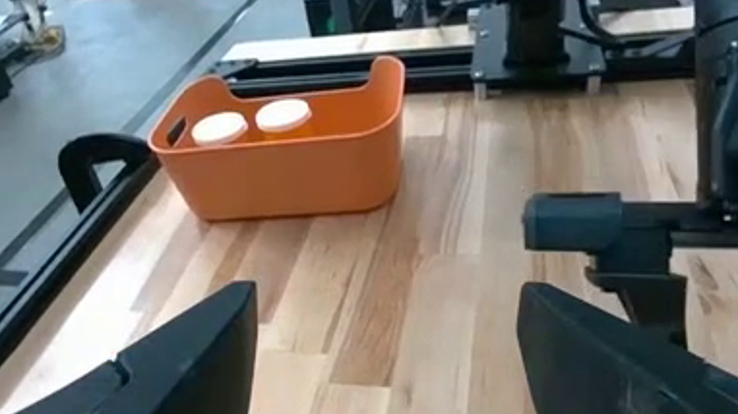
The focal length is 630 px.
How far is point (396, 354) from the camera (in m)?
0.378
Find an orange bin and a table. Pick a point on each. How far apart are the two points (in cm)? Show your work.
Orange bin: at (293, 147), depth ~ 45.7 cm
Table: at (446, 296), depth ~ 41.0 cm
Difference in the image plane ~ 14.5 cm
Depth difference = 45.7 - 41.0 = 4.7 cm
Total distance = sqrt(difference in the image plane**2 + depth difference**2) = sqrt(14.5**2 + 4.7**2) = 15.2 cm
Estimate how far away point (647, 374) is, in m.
0.071
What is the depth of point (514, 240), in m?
0.441
